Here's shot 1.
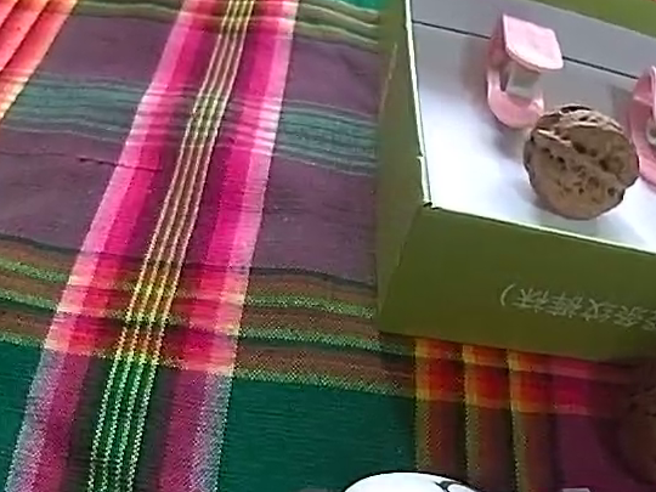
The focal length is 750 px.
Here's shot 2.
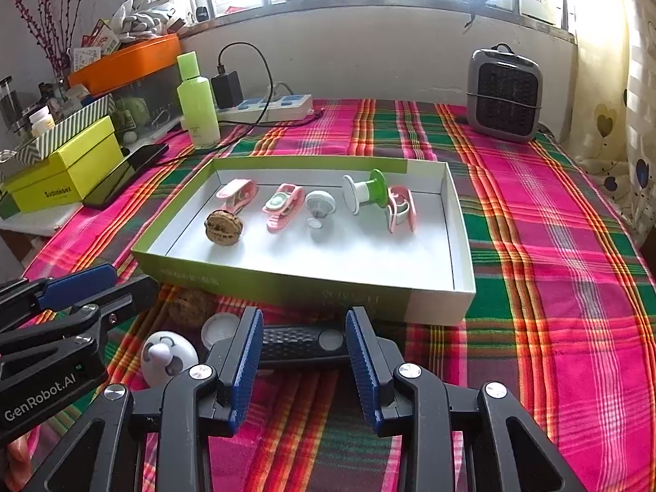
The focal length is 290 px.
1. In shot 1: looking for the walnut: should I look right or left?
right
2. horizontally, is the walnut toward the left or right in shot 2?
left
